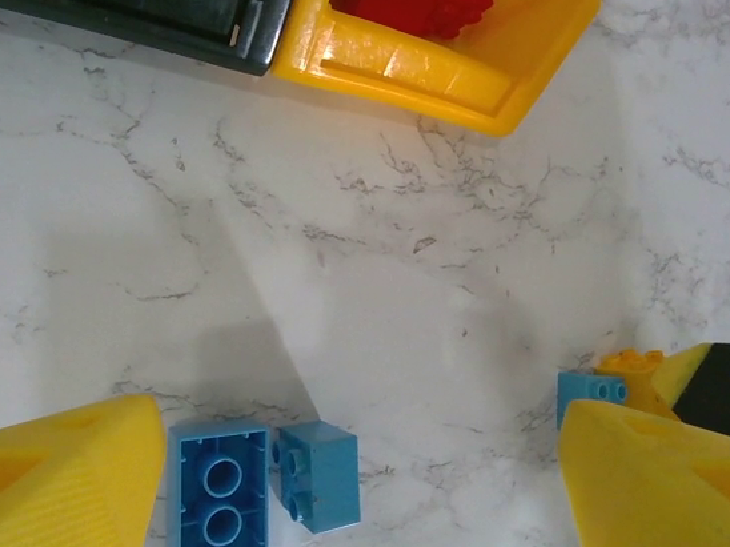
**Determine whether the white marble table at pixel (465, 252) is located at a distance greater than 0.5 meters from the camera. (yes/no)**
No.

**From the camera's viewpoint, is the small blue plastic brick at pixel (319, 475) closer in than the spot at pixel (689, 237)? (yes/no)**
Yes.

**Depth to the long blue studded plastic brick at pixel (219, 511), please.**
18.1 centimeters.

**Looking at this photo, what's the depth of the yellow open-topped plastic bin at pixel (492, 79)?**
22.3 centimeters.

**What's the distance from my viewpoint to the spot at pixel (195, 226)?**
20.0 centimeters.

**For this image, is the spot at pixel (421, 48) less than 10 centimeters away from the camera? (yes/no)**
No.

